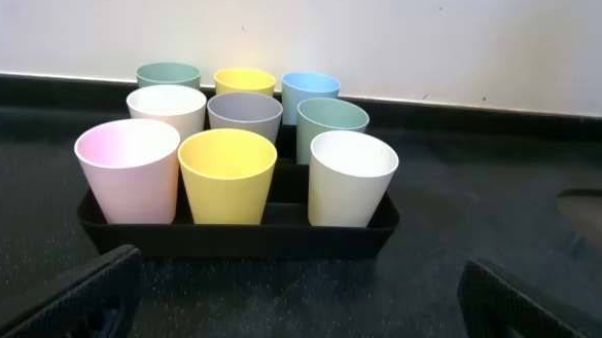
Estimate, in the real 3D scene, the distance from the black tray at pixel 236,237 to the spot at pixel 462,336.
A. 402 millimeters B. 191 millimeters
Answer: B
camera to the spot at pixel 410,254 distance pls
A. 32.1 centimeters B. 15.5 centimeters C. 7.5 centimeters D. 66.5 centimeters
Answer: A
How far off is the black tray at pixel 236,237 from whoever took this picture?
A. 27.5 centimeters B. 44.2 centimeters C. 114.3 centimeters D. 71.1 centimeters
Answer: A
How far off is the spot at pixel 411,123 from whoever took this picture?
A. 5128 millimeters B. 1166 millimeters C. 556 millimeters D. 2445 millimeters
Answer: C
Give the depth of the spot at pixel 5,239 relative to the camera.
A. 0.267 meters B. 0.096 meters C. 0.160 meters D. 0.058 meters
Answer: A
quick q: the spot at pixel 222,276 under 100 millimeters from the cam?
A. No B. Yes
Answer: A
